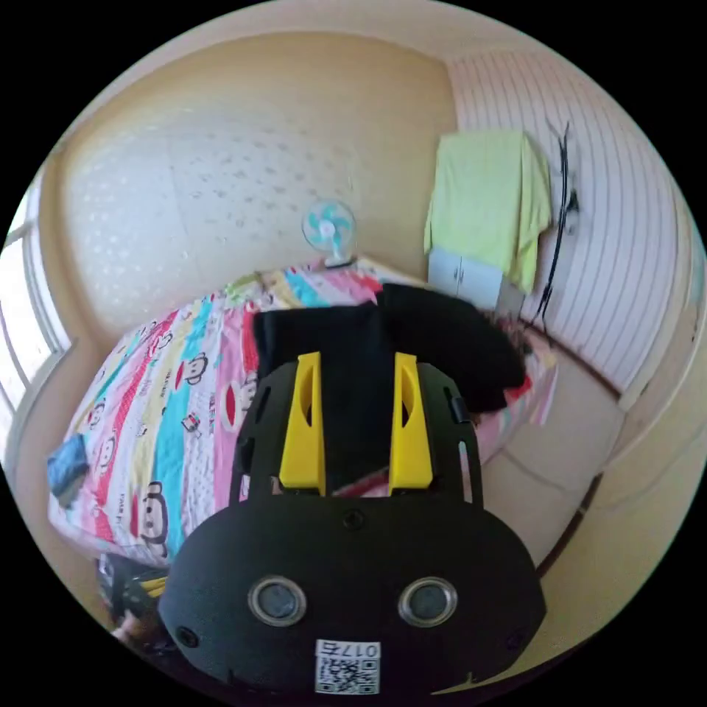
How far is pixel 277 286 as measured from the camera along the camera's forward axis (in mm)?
1348

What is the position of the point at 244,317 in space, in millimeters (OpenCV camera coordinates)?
(-608, -250, 1040)

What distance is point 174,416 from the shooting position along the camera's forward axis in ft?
1.81

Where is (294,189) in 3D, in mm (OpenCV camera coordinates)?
(-476, -1378, 1273)

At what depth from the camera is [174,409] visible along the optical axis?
577 mm

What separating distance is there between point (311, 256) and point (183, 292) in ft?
4.20

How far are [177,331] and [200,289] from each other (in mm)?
655

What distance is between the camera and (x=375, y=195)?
1.46 metres

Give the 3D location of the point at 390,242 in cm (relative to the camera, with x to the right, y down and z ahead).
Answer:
(34.4, -114.6, 177.2)

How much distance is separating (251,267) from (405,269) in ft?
4.85

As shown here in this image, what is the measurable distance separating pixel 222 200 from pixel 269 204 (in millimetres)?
407

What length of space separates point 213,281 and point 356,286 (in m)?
1.38

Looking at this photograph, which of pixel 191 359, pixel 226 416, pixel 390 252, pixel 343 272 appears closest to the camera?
pixel 226 416

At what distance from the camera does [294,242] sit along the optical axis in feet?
5.06

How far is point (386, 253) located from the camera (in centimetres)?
183.0

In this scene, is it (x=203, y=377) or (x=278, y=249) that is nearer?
(x=203, y=377)

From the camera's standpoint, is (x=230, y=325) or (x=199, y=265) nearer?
(x=230, y=325)

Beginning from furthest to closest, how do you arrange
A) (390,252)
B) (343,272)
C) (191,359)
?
1. (390,252)
2. (343,272)
3. (191,359)

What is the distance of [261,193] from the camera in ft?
3.98

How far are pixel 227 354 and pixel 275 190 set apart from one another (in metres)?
1.40

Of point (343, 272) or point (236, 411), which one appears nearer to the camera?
point (236, 411)

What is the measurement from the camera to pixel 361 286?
1.10m

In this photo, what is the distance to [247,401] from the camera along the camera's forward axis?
55.6 centimetres
